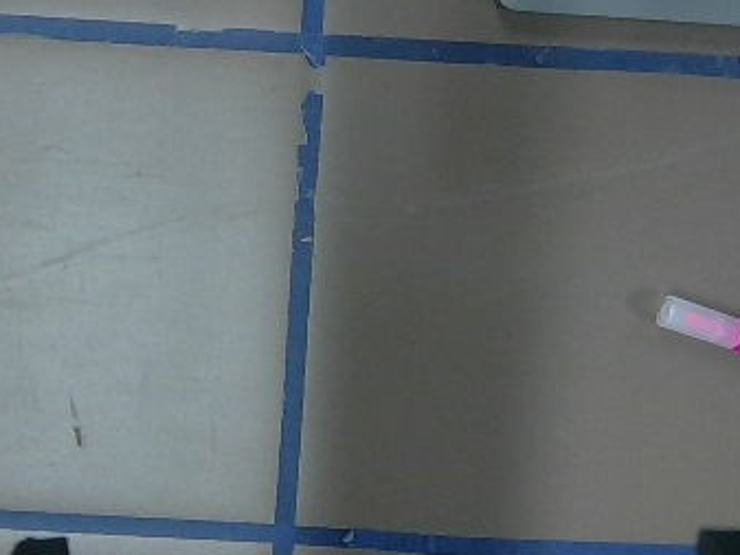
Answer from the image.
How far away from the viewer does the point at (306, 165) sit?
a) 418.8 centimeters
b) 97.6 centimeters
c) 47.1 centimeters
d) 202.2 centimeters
c
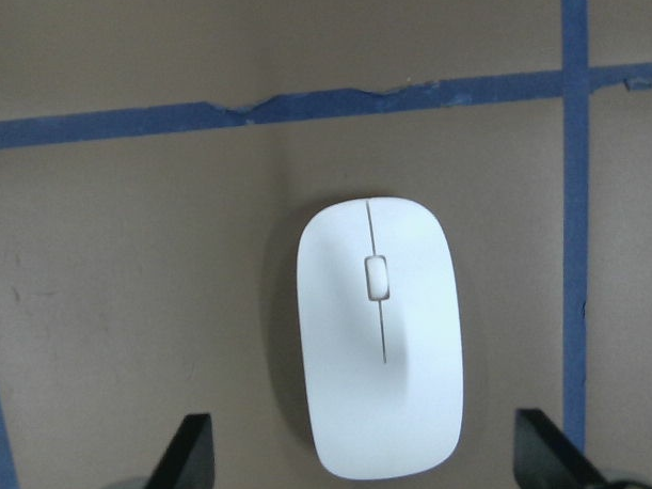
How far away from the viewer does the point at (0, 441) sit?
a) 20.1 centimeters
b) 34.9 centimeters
a
